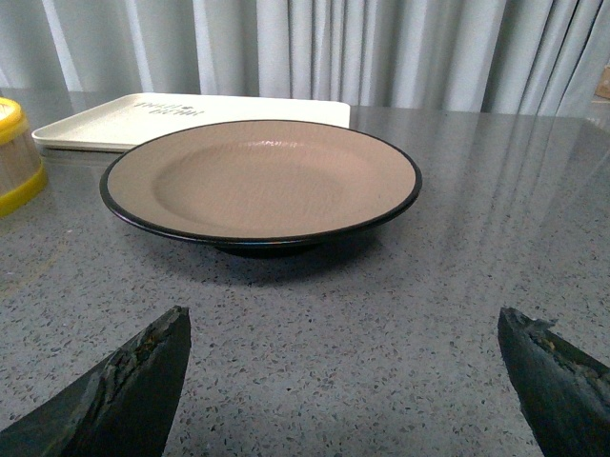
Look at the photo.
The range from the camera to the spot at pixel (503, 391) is 169 mm.
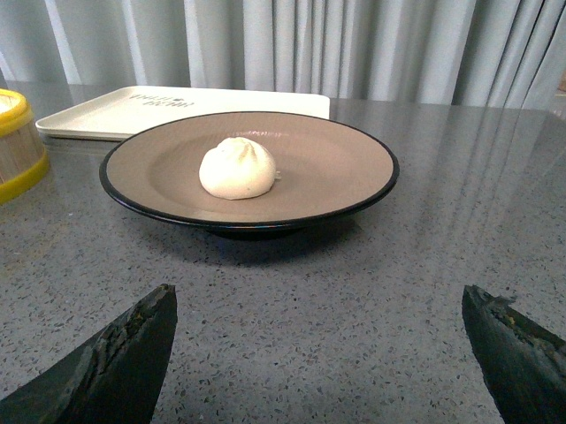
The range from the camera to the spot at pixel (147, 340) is 83 mm.
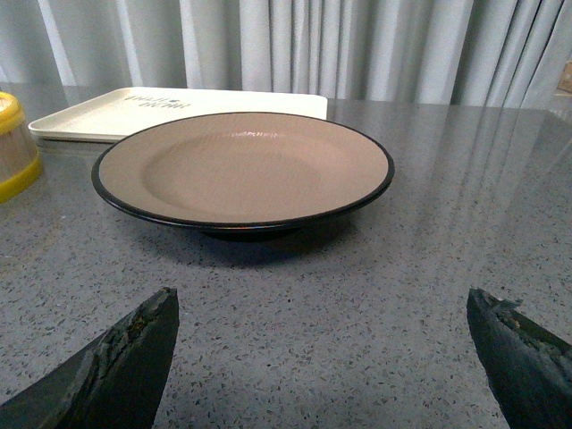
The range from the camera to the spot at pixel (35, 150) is 352 mm.
